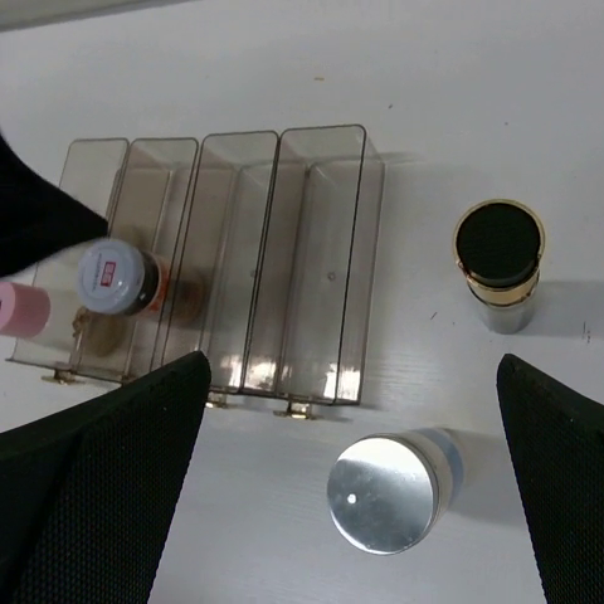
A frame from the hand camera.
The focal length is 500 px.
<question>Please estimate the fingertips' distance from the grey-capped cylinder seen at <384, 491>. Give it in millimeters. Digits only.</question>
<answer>128</answer>
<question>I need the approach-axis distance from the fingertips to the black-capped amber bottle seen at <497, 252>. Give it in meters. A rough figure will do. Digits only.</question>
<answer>0.09</answer>
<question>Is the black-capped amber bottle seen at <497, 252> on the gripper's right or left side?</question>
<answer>right</answer>
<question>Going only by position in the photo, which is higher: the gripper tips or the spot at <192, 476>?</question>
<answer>the gripper tips</answer>
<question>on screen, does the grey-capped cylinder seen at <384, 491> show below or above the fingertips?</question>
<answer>below</answer>
